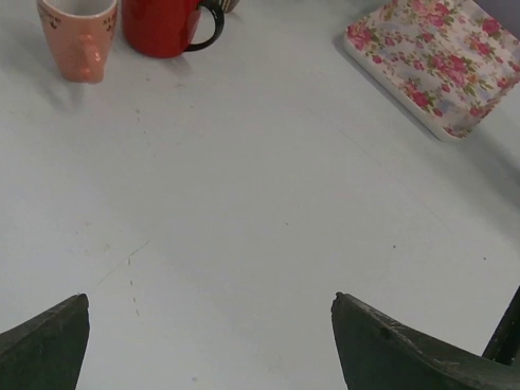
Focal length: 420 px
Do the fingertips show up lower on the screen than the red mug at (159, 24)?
Yes.
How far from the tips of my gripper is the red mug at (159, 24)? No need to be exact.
0.38 meters in a straight line.
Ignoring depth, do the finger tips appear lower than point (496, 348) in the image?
No.
